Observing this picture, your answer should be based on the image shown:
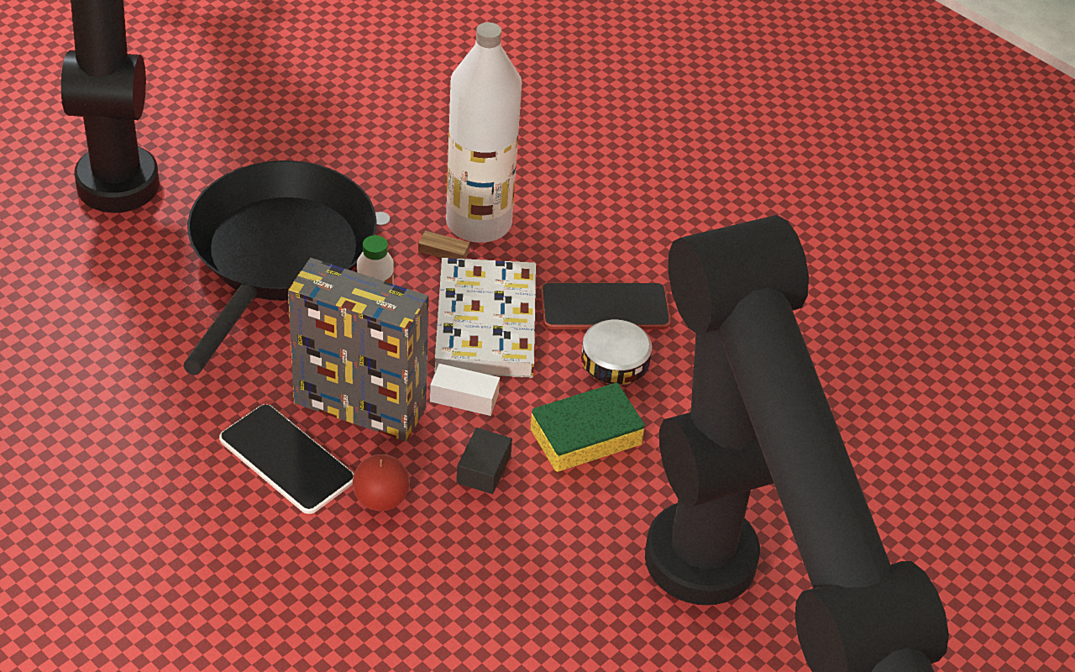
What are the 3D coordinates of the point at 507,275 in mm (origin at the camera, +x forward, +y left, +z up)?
(2307, 38, 77)

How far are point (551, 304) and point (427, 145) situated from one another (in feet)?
1.15

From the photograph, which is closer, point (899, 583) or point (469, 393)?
point (899, 583)

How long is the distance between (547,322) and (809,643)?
716mm

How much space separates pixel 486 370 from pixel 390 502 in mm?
253

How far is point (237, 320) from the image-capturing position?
2.20 meters

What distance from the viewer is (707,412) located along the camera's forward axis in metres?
1.84

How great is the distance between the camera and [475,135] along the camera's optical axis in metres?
2.25

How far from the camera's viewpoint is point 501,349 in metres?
2.22

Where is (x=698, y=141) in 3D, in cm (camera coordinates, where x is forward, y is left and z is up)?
(255.1, -22.6, 27.3)

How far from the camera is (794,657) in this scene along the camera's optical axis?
1.97m

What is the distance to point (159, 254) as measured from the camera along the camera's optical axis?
2.33 meters

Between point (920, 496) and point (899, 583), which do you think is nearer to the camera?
point (899, 583)

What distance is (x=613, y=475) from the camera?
2125 millimetres

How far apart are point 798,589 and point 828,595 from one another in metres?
0.40

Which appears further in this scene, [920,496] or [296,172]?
[296,172]

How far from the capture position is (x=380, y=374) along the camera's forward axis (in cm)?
207.3
